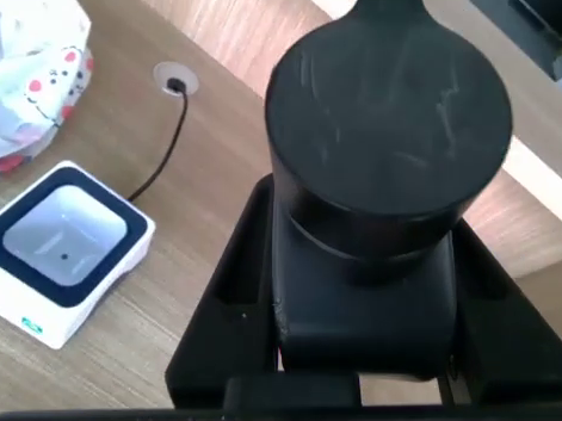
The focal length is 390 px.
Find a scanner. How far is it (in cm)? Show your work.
Pixel: (54, 247)
Opposite edges: (3, 207), (102, 297)
Apparent size = √((102 − 3)² + (297 − 207)²) = 134 px
True size ≈ 10.3 cm
Distance = focal length × true size ÷ apparent size = 390 × 10.3 ÷ 134 = 30.0 cm
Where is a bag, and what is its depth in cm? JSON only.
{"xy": [0, 75], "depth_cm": 34.5}
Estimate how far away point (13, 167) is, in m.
0.356
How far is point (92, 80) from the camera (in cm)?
43.8
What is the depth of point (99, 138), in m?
0.411
